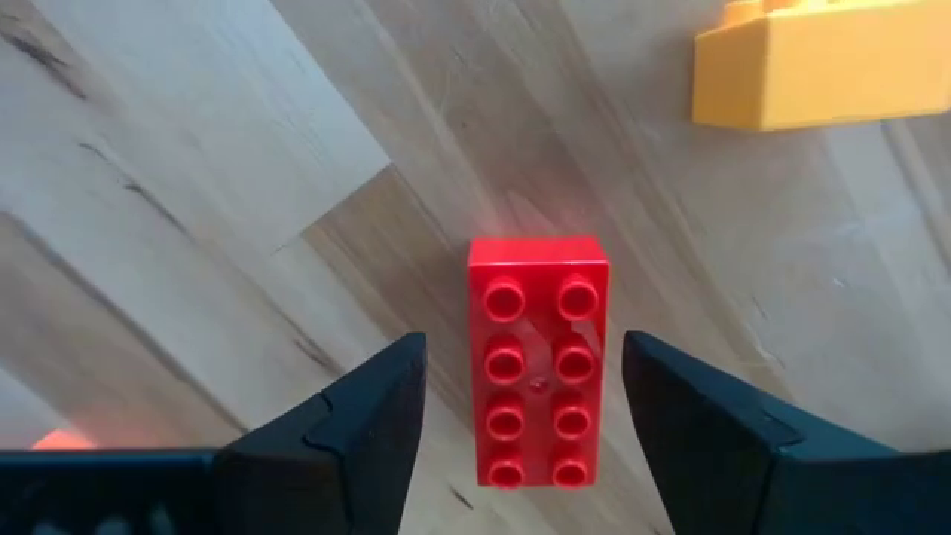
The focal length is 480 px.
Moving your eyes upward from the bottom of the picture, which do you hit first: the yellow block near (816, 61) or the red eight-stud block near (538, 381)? the red eight-stud block
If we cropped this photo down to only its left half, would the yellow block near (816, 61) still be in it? no
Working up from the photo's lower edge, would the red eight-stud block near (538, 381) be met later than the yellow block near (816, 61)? no
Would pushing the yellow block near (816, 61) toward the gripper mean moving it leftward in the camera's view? yes
